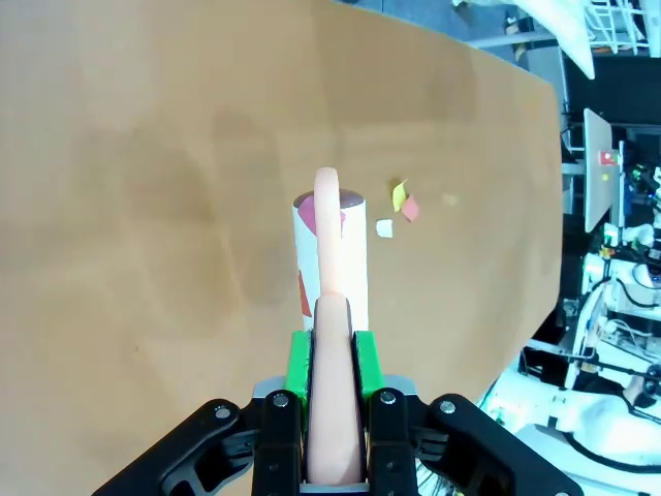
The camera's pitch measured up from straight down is 42 degrees.
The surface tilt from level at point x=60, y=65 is 0 degrees.
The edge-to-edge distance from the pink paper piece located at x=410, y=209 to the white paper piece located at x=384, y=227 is 2 cm.
